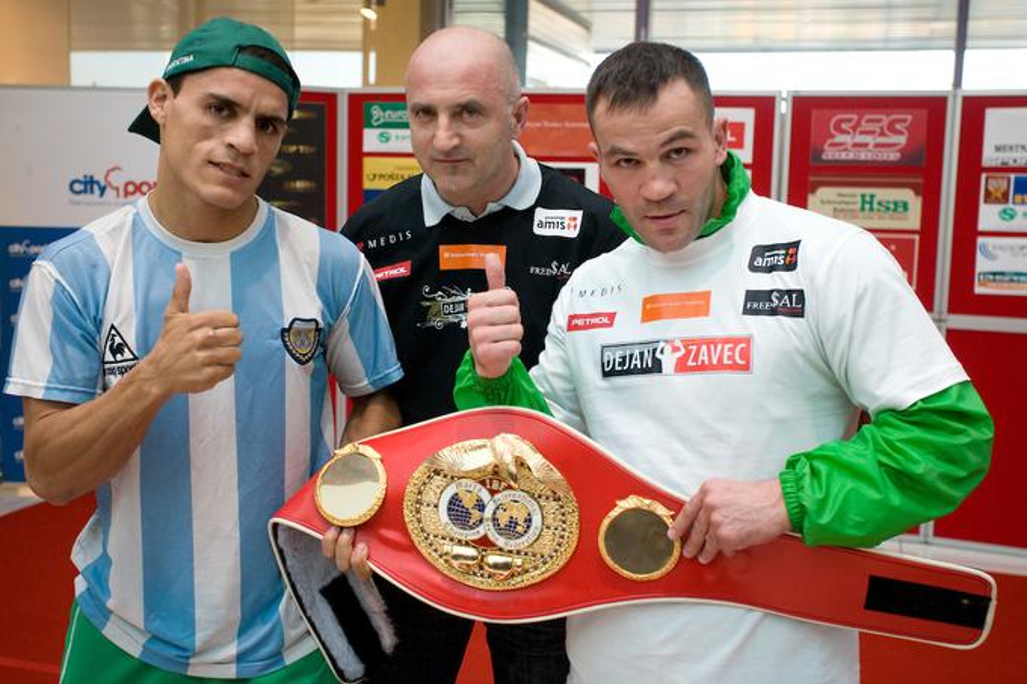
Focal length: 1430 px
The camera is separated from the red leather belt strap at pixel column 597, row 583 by 1.82m.
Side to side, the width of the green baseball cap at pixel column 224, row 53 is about 0.16m.
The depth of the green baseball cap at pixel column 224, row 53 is 1.85m.
